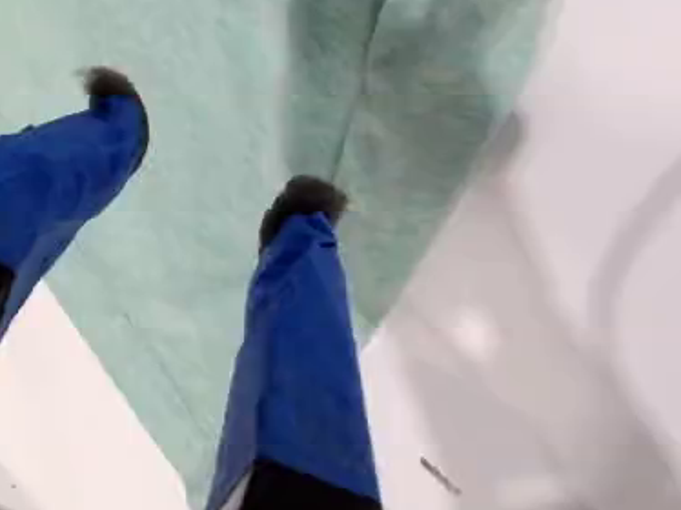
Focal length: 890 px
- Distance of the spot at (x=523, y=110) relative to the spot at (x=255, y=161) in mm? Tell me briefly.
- Estimated: 89 mm.
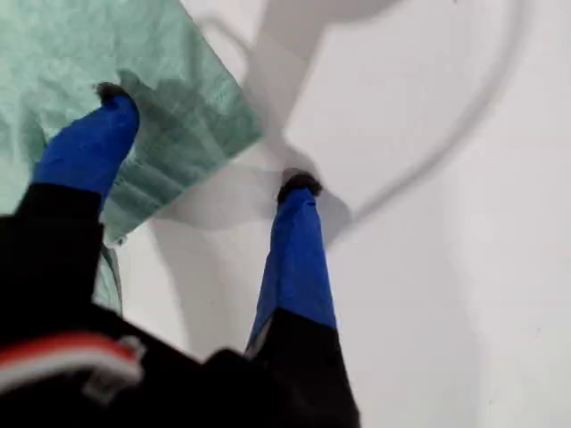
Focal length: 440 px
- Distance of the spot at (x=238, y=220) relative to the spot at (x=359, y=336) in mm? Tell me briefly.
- Estimated: 86 mm.
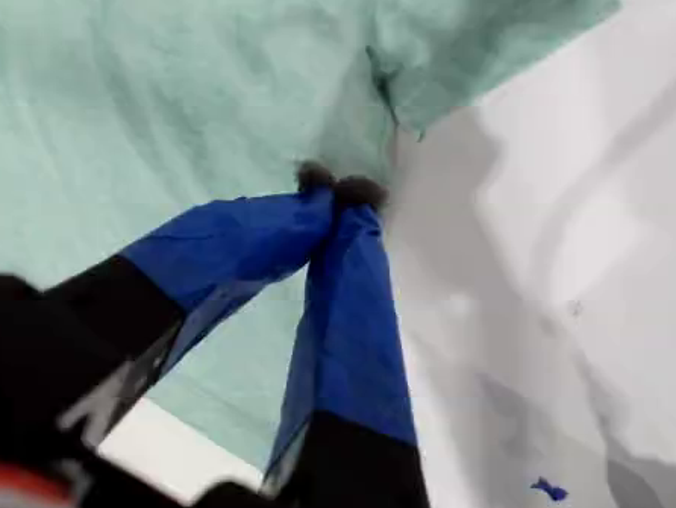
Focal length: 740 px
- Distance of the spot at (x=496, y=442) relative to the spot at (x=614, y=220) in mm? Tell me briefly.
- Estimated: 108 mm.
